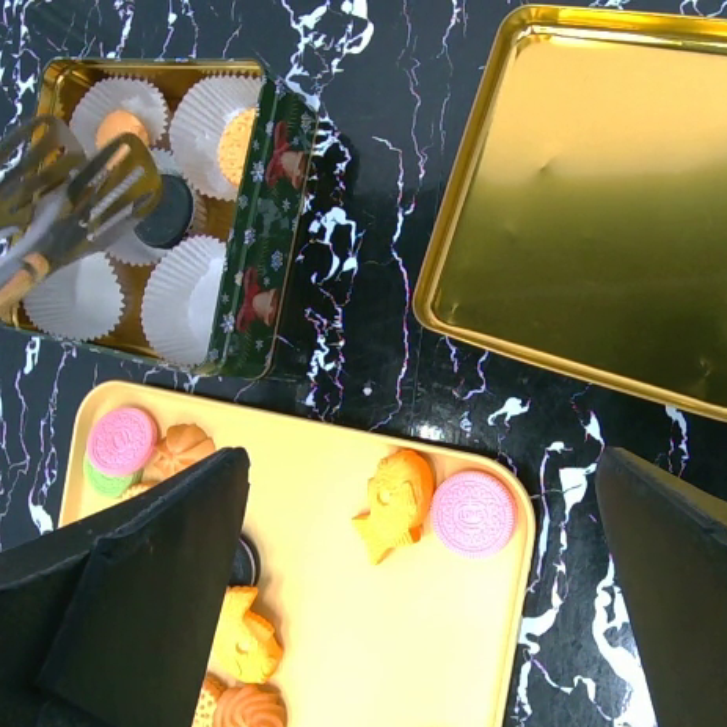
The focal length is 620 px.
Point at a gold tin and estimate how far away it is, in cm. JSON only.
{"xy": [652, 165], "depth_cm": 29.7}
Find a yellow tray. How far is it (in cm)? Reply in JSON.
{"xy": [398, 644], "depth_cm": 32.7}
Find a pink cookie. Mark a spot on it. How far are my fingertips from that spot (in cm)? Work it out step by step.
Where the fingertips would meet: at (419, 464), depth ≈ 14.9 cm
Pink cookie: at (471, 506), depth ≈ 31.0 cm
Forward = object depth - fingertip depth = 31.0 - 14.9 = 16.1 cm
Right of the fingertips ≈ 2.4 cm
Down from the fingertips ≈ 4.2 cm
Distance = sqrt(forward^2 + right^2 + down^2) = sqrt(16.1^2 + 2.4^2 + 4.2^2) = 16.8 cm
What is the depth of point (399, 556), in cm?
32.9
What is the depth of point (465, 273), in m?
0.326
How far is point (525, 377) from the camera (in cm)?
31.4
